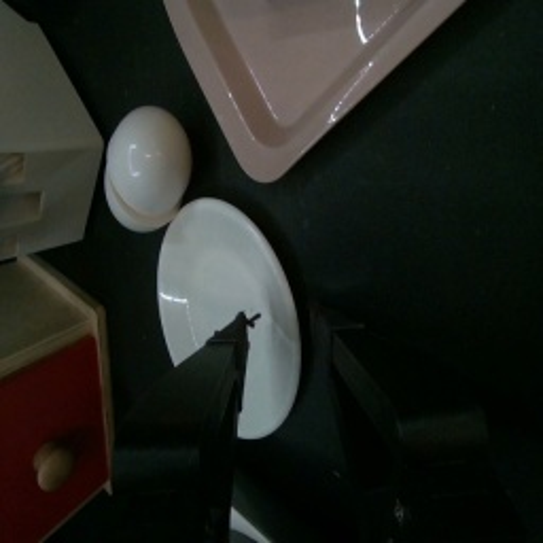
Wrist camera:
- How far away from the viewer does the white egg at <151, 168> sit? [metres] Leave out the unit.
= 0.148
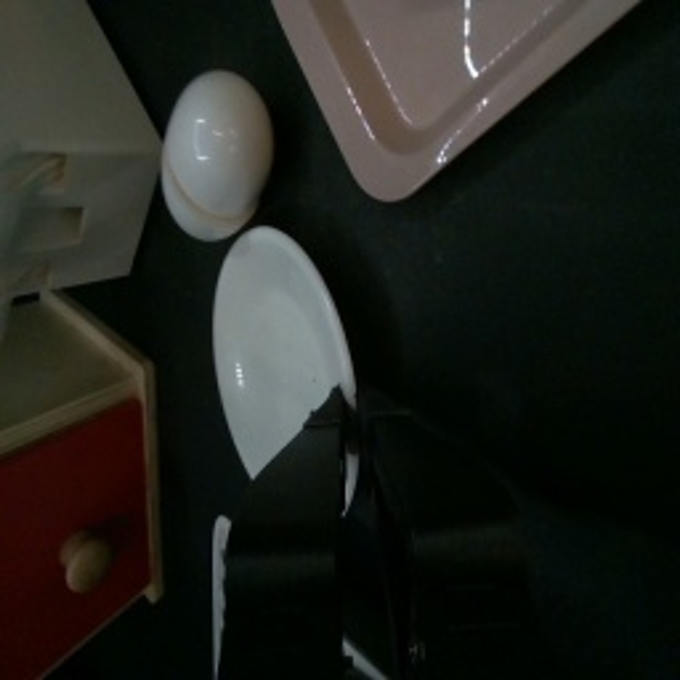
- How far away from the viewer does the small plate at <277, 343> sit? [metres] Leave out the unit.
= 0.173
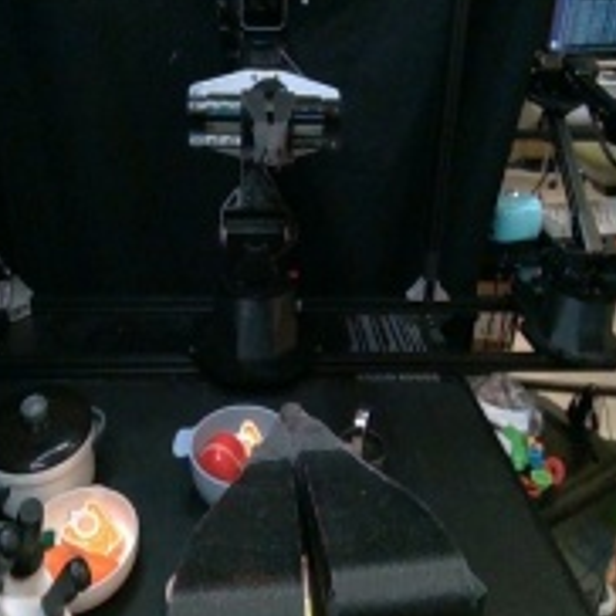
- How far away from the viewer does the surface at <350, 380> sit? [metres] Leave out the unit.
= 0.794
